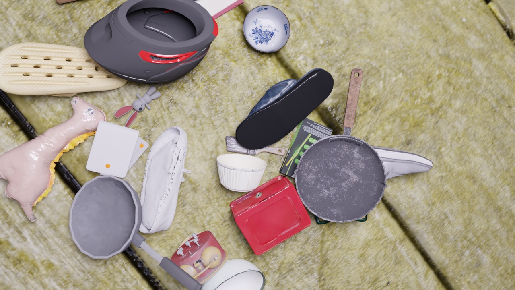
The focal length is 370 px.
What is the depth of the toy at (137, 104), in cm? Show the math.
Edges: (117, 118), (154, 86)
Real span across the line of sight ≈ 11.3 cm
Apparent span = √((154 − 117)² + (118 − 86)²) = 49 px
Distance from the camera = focal length × real span / apparent span = 370 × 11.3 / 49 = 85.3 cm
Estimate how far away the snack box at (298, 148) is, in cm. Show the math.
Edges: (321, 124), (280, 172)
Real span across the line of sight ≈ 15.7 cm
Apparent span = √((321 − 280)² + (172 − 124)²) = 63 px
Distance from the camera = focal length × real span / apparent span = 370 × 15.7 / 63 = 92.2 cm
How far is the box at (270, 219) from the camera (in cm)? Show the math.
Edges: (240, 231), (299, 197)
Real span across the line of sight ≈ 15.7 cm
Apparent span = √((299 − 240)² + (231 − 197)²) = 68 px
Distance from the camera = focal length × real span / apparent span = 370 × 15.7 / 68 = 85.4 cm
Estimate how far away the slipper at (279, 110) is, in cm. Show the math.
Edges: (240, 144), (332, 77)
Real span across the line of sight ≈ 27.4 cm
Apparent span = √((332 − 240)² + (144 − 77)²) = 114 px
Distance from the camera = focal length × real span / apparent span = 370 × 27.4 / 114 = 88.9 cm
